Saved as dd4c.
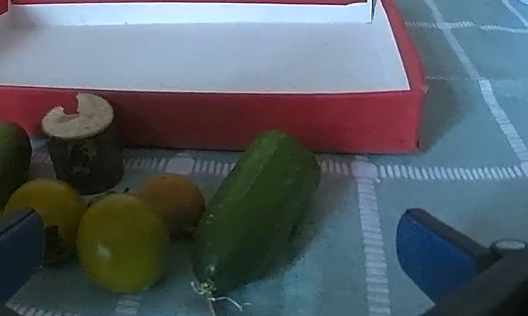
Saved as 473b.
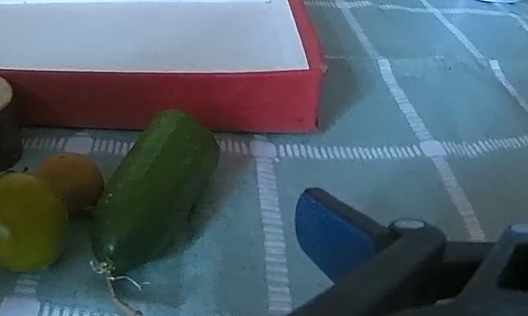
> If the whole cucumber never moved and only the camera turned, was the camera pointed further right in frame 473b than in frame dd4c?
yes
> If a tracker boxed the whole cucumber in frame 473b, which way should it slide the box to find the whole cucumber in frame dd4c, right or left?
right
